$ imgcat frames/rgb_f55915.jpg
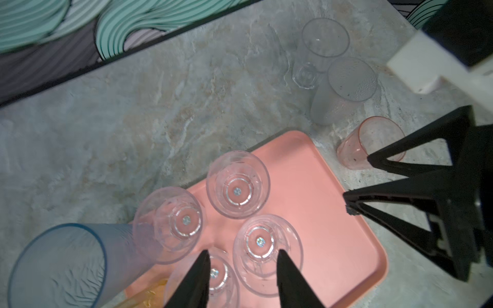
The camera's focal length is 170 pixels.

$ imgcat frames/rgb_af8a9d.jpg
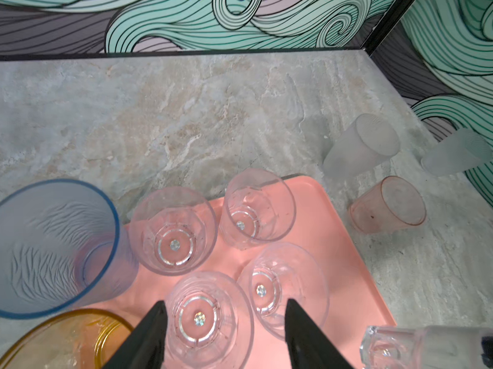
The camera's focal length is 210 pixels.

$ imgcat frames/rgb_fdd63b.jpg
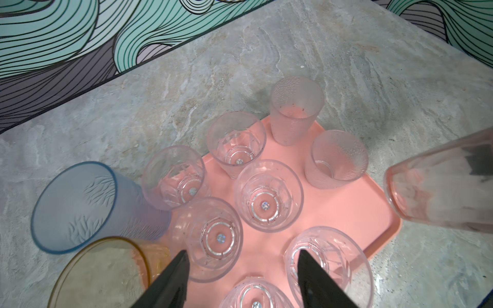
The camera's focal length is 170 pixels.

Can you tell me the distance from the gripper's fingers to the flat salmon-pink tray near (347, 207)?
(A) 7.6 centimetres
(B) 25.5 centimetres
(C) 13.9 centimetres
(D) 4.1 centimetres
B
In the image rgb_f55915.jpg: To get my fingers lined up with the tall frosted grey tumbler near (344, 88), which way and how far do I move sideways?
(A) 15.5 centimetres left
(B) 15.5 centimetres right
B
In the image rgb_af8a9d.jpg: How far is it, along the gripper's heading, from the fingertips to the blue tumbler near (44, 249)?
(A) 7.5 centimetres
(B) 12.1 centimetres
A
